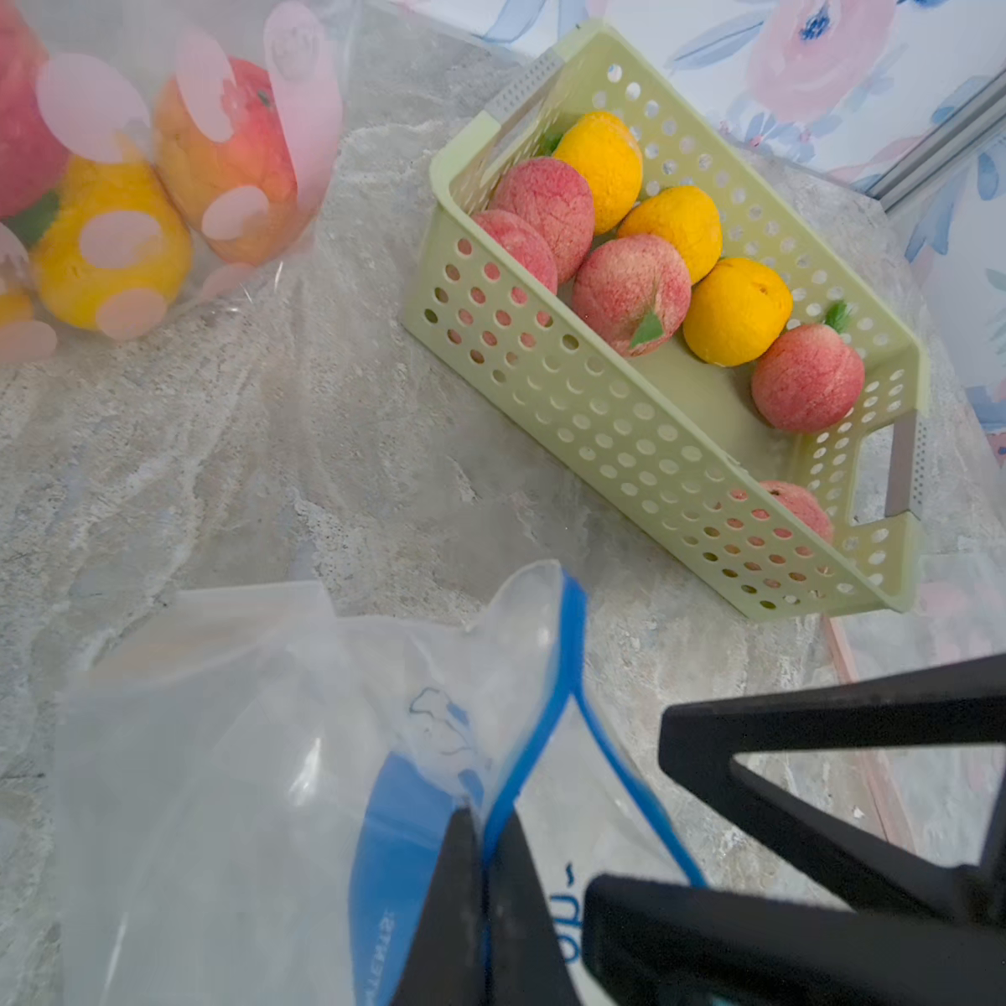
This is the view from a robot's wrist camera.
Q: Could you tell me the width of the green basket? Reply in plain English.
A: The green basket is approximately 0.298 m in width.
